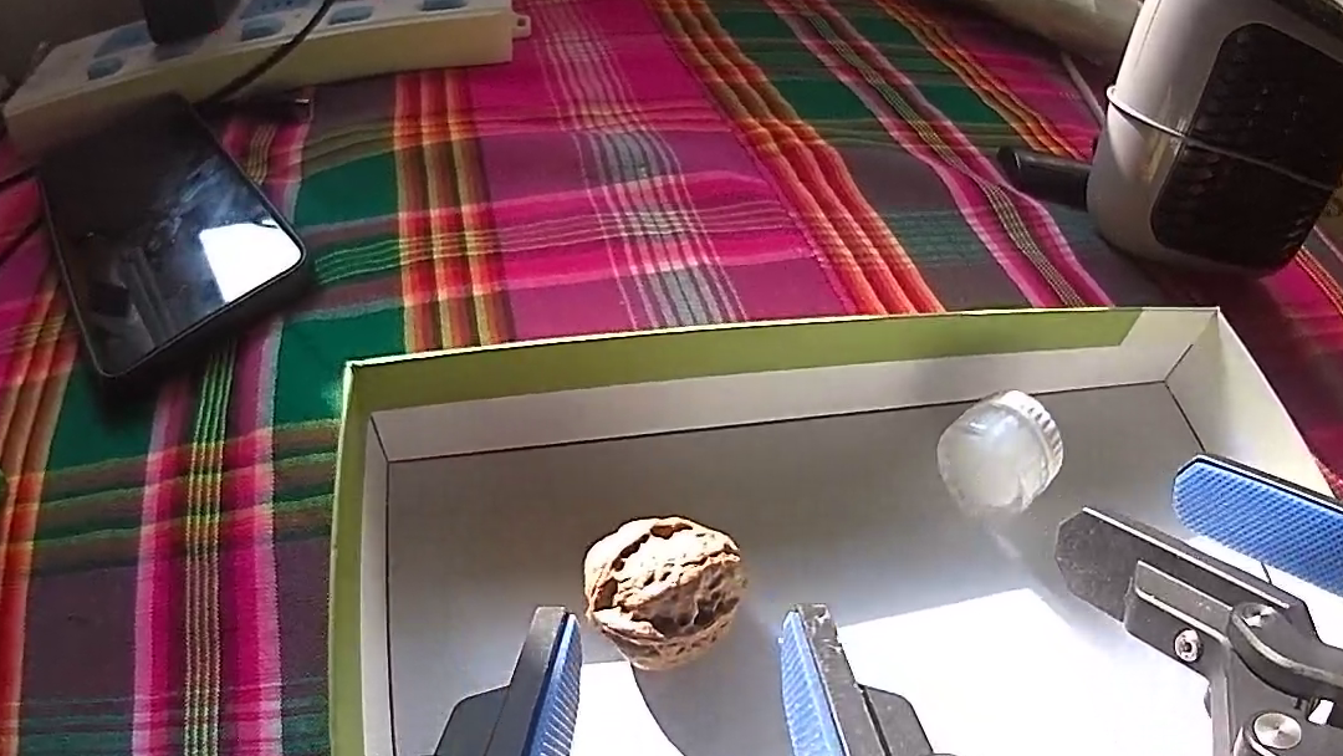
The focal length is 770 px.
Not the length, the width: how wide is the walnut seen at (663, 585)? roughly 30 mm
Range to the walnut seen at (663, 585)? roughly 134 mm
